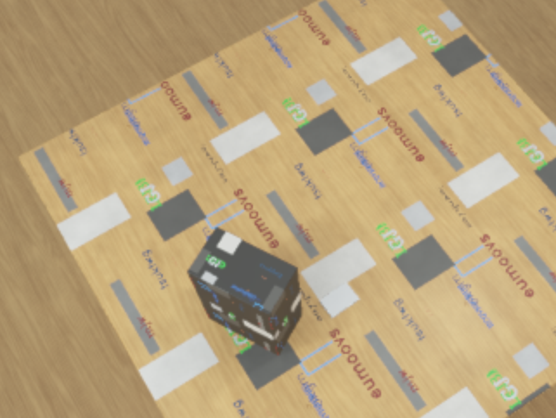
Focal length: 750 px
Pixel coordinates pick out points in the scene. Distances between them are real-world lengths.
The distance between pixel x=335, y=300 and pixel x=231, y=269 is 26.0 cm.
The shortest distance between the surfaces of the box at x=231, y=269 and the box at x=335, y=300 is 3.7 cm.
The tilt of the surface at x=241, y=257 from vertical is 90°.
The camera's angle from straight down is 27°.
